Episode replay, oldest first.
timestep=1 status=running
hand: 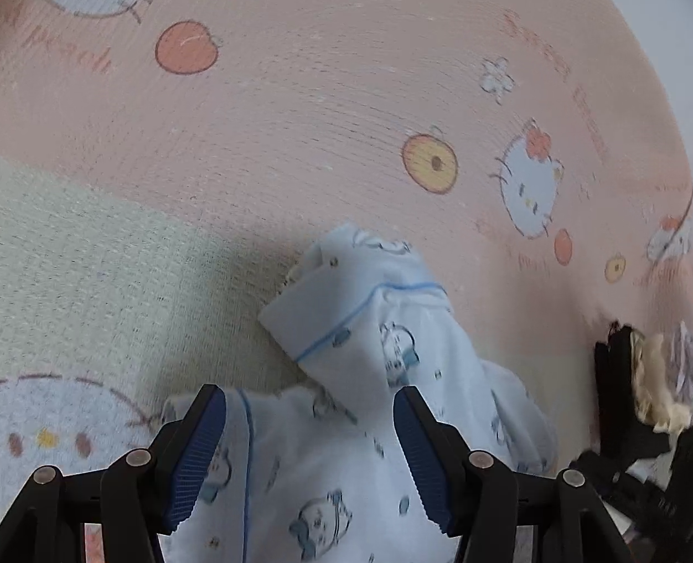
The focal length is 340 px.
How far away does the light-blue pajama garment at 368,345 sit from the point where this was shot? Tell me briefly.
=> Around 0.182m.
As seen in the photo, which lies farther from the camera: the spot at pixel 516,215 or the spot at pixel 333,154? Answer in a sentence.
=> The farther one is the spot at pixel 516,215.
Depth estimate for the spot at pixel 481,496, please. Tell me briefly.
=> About 0.062m.
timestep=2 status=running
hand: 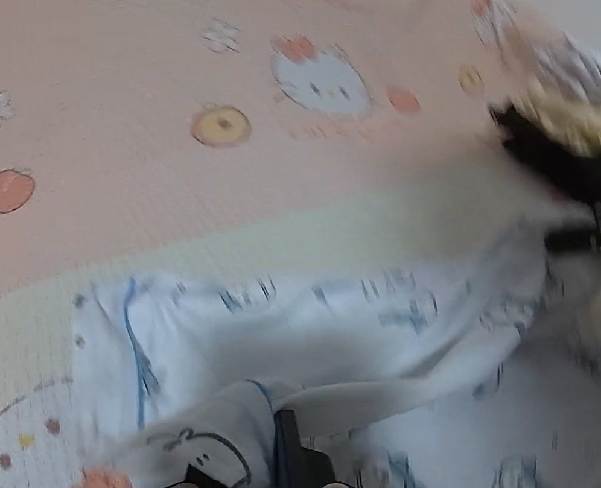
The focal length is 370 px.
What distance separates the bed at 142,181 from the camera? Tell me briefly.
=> 0.344m from the camera.
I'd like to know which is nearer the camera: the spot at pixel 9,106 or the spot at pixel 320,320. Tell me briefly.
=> The spot at pixel 320,320, I think.
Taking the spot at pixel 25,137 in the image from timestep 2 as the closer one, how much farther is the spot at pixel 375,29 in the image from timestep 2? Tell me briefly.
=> Around 0.224m, I think.
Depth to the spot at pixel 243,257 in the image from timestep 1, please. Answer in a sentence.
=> The depth is 0.206m.
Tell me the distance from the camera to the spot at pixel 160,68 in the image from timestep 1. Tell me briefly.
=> Maybe 0.229m.
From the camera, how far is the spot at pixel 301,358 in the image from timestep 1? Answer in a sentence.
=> The spot at pixel 301,358 in the image from timestep 1 sits about 0.178m away.
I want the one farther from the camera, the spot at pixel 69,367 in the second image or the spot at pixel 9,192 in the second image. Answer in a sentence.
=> That's the spot at pixel 9,192 in the second image.
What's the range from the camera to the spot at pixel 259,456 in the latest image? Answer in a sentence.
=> I'd estimate 0.093m.
